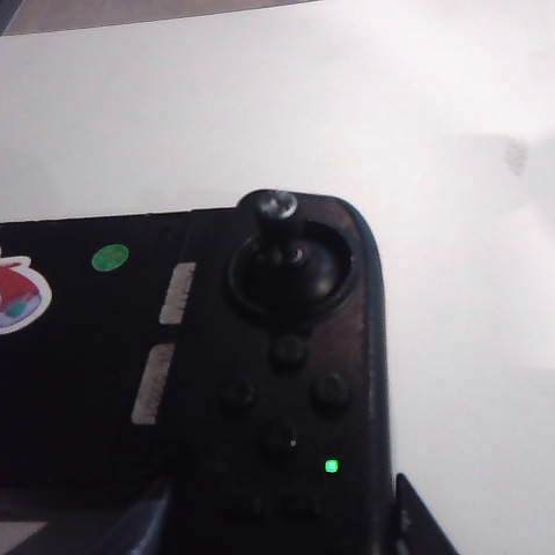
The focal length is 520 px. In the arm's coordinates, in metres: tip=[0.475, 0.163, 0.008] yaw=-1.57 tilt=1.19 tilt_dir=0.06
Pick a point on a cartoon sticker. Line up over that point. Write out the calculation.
Cartoon sticker: pixel (2, 295)
Spot straight below the gripper: (282, 480)
Gap right in the image ~ -0.081 m
Gap up in the image ~ 0.051 m
Image right, in the arm's axes = (cos(yaw), sin(yaw)) = (cos(-1.57), sin(-1.57)) = (0.001, -1.000)
Image up, in the arm's axes = (-sin(yaw), cos(yaw)) = (1.000, 0.001)
Move = gap right * image right + gap up * image up = -0.081 * (0.001, -1.000) + 0.051 * (1.000, 0.001) = (0.051, 0.081) m
New position = tip + move = (0.475, 0.163) + (0.051, 0.081) = (0.526, 0.244) m
Distance to move = sqrt(0.051**2 + 0.081**2) = 0.096 m
Lined up already (within 0.02 m)? 0.096 >= 0.02, so no
